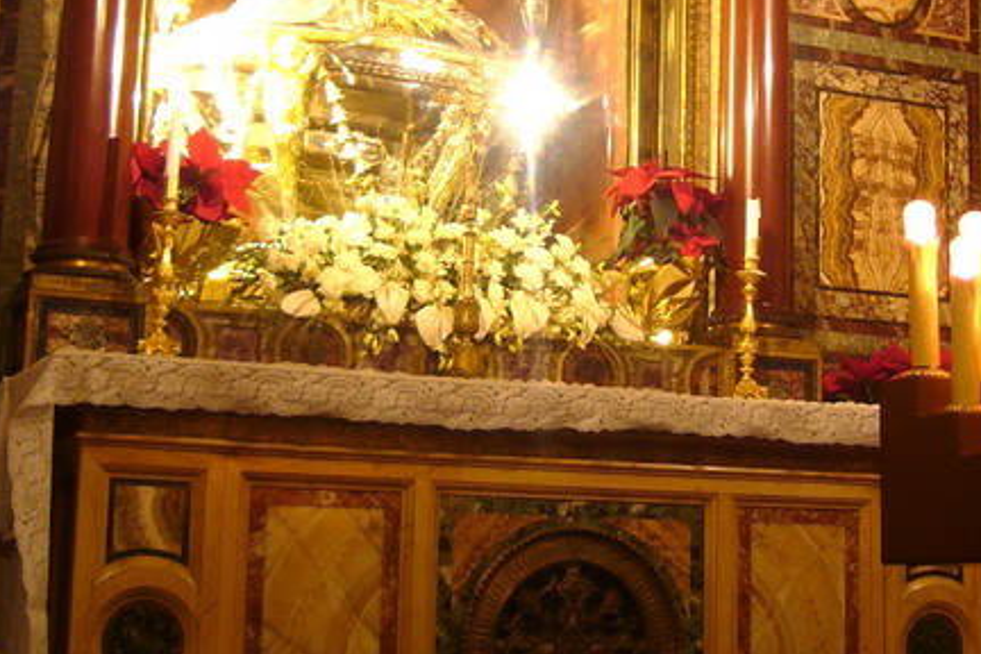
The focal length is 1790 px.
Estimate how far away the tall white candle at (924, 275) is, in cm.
252.5
